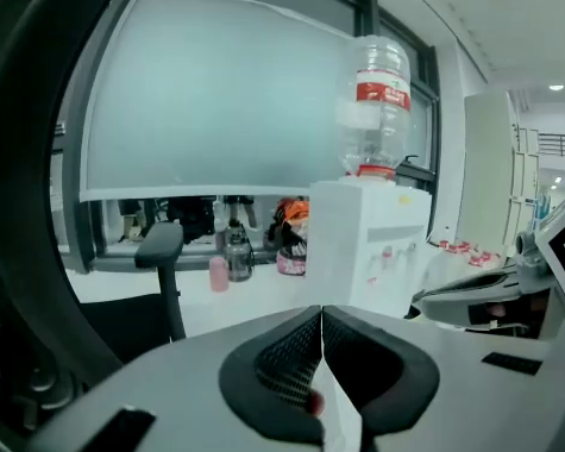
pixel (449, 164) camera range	113.4 centimeters.
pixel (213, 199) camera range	94.9 centimeters.
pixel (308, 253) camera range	62.4 centimeters.
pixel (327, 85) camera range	90.4 centimeters.
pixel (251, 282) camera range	80.3 centimeters.
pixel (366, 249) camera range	41.7 centimeters.
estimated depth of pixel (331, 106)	94.7 centimeters.
